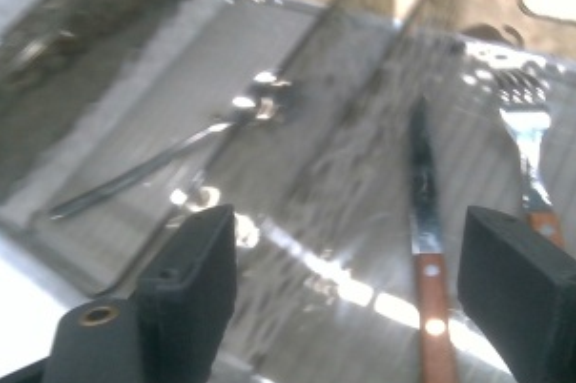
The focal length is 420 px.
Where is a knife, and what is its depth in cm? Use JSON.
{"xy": [437, 362], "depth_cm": 18.9}
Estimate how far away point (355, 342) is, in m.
0.207
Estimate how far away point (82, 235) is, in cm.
26.5
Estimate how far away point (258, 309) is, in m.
0.182
